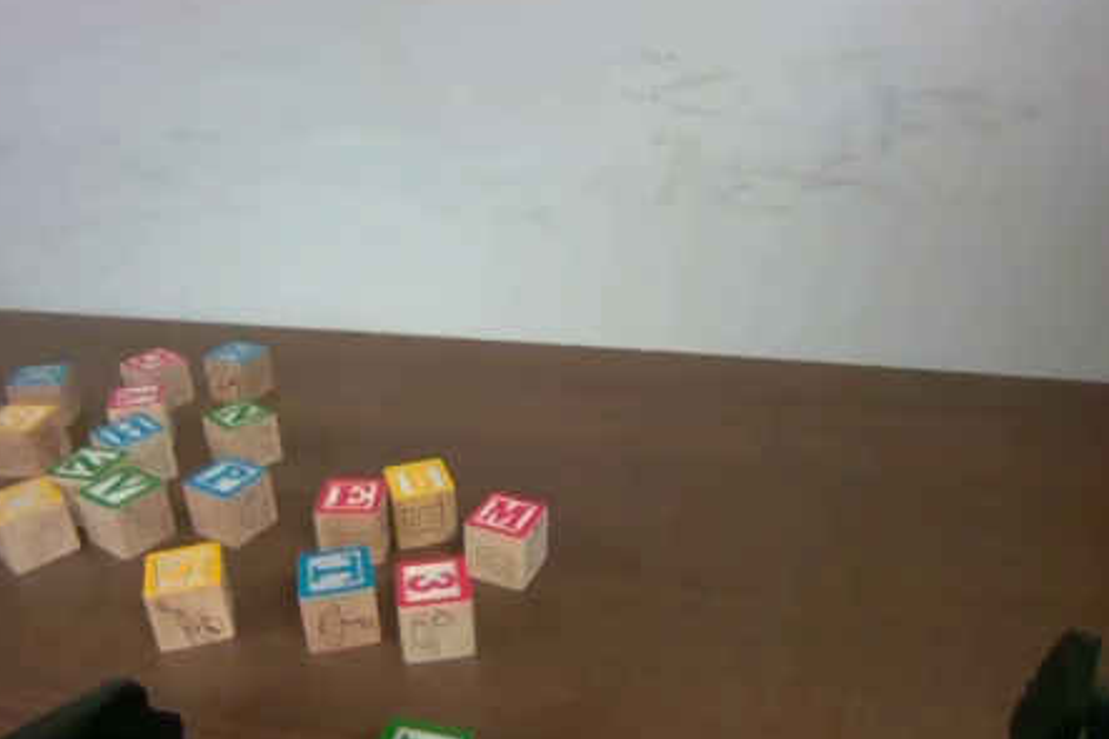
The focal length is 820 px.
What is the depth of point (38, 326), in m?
0.651
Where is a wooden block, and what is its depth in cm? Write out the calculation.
Pixel: (28, 524)
Edges: (14, 486), (46, 562)
Size in pixels = √((46 - 14)² + (562 - 486)²) = 82 px
Actual size ≈ 4.0 cm
Depth = focal length · actual size / size in pixels = 820 · 4.0 / 82 = 40.0 cm
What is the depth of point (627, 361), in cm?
61.5
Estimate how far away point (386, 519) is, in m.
0.397
